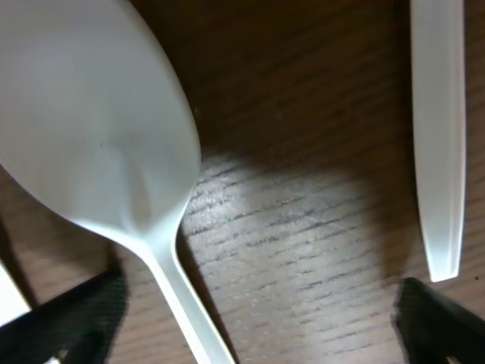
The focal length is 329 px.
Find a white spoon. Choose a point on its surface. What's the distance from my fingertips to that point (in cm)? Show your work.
Where the fingertips would meet: pixel (257, 301), depth ~ 9.5 cm
White spoon: pixel (90, 131), depth ~ 6.5 cm
Forward = object depth - fingertip depth = 6.5 - 9.5 = -3.0 cm
Right of the fingertips ~ -3.4 cm
Down from the fingertips ~ -4.5 cm
Distance = sqrt(forward**2 + right**2 + down**2) = sqrt((-3.0)**2 + (-3.4)**2 + (-4.5)**2) = 6.4 cm
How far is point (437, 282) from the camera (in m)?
0.10
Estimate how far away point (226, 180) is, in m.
0.08
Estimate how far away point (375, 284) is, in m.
0.10
